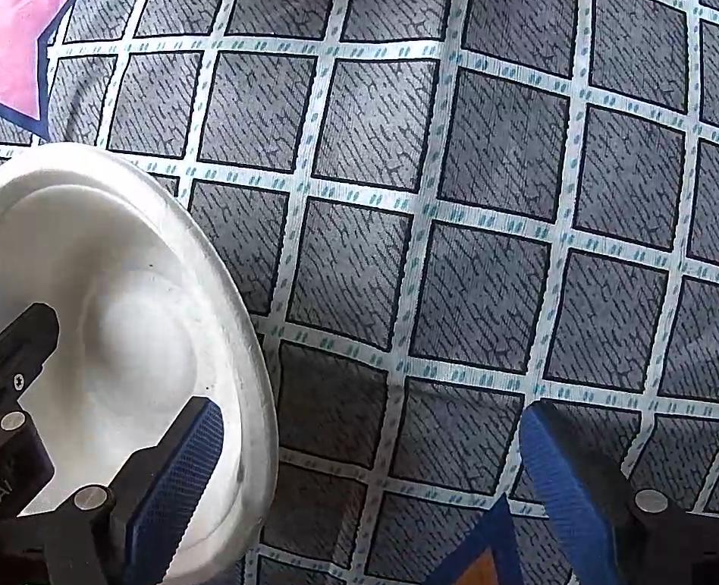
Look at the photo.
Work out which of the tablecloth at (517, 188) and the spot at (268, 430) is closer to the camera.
the spot at (268, 430)

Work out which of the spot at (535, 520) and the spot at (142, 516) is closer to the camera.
the spot at (142, 516)

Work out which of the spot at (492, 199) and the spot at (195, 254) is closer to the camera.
the spot at (195, 254)

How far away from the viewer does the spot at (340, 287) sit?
roughly 0.137 m

